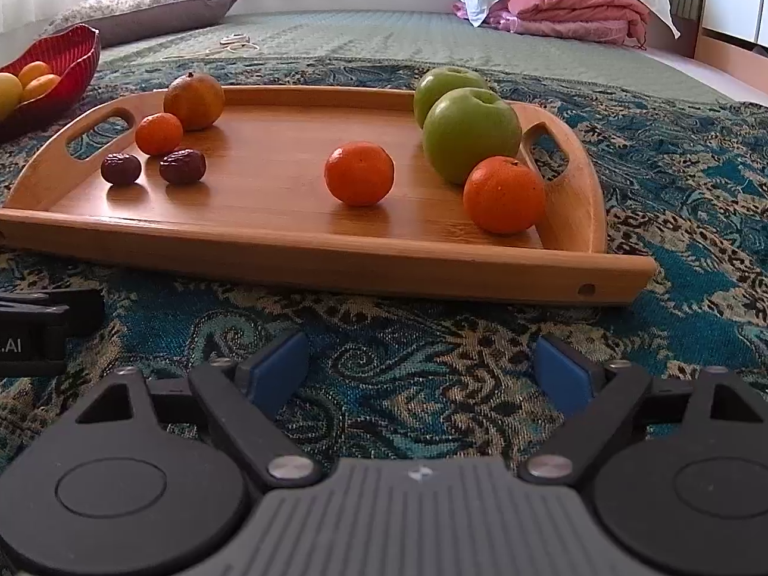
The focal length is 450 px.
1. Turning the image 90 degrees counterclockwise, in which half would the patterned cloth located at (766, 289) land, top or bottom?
top
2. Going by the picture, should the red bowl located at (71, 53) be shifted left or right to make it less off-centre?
right
